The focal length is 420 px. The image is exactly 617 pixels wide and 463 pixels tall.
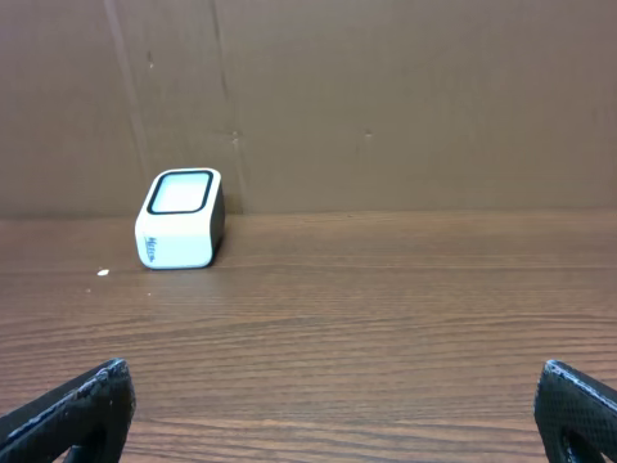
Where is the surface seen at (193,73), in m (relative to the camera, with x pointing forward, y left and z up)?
(0.576, 0.156, 0.215)

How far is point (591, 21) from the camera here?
489mm

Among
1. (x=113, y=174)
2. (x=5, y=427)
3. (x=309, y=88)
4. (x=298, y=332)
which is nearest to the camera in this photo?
(x=5, y=427)

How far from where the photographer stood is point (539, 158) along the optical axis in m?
0.571

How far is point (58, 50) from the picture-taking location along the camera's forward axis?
582 mm

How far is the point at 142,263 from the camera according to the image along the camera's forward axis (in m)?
0.537

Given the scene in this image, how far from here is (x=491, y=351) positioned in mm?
349

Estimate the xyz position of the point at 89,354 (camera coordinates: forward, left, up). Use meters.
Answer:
(0.389, 0.199, -0.112)

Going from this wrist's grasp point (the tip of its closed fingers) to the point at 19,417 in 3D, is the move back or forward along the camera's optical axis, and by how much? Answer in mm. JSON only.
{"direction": "back", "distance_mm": 26}

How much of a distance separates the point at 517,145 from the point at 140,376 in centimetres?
53.8

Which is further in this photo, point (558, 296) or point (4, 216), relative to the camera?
point (4, 216)

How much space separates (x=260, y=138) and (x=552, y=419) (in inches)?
22.07

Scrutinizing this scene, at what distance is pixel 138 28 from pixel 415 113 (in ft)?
1.267

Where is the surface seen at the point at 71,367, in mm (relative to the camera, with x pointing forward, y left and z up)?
(377, 208, -119)

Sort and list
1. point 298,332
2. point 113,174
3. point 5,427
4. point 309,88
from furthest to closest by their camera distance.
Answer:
point 113,174 > point 309,88 > point 298,332 > point 5,427

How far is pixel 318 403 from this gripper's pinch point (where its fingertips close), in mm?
243

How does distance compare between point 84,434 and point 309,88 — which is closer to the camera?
point 84,434

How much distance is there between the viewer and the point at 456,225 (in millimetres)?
570

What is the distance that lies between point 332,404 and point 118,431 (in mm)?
247

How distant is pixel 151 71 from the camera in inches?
22.87

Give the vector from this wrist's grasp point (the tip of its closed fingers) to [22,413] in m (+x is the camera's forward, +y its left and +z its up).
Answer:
(-0.025, 0.052, 0.005)

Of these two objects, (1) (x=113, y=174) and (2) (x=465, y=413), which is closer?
(2) (x=465, y=413)

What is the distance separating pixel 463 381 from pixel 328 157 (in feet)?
1.222

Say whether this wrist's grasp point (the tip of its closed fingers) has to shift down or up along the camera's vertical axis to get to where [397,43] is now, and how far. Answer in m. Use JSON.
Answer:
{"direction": "up", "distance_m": 0.277}

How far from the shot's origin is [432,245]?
1.724 feet

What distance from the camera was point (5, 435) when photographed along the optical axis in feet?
0.209

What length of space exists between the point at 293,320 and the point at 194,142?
0.338 meters
